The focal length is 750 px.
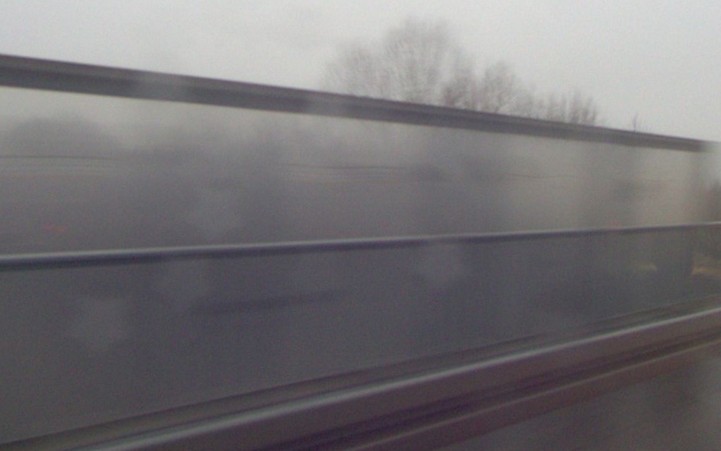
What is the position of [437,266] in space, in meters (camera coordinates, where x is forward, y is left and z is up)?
(4.75, -0.49, -0.24)

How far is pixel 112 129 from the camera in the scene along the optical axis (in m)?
3.52

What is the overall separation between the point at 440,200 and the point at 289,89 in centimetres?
137

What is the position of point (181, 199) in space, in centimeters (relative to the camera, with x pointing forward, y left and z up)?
(378, 91, 13)

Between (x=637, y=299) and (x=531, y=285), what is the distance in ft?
4.85

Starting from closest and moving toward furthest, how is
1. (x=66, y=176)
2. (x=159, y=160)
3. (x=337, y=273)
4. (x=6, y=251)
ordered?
(x=6, y=251)
(x=66, y=176)
(x=159, y=160)
(x=337, y=273)

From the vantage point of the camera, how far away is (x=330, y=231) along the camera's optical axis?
4.36 meters

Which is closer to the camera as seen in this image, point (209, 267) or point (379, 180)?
point (209, 267)

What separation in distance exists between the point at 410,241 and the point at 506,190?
3.91 feet

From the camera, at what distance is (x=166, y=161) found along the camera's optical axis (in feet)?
12.2

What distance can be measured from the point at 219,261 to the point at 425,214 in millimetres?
1656

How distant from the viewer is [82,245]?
3.39 metres

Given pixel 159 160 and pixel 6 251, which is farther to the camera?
pixel 159 160

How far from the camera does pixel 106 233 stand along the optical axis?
3534 mm

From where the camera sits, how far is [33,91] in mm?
3261

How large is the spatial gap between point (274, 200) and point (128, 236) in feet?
2.90

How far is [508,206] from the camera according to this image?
5.53 metres

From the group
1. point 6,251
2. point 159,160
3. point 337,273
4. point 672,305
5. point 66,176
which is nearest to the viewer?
point 6,251

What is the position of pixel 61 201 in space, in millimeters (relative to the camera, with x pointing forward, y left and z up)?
(3363, 1348, 104)

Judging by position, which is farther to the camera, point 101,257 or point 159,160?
point 159,160

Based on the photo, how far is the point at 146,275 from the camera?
3632 mm

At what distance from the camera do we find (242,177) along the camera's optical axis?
13.2 ft

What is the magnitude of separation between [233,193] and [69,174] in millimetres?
833
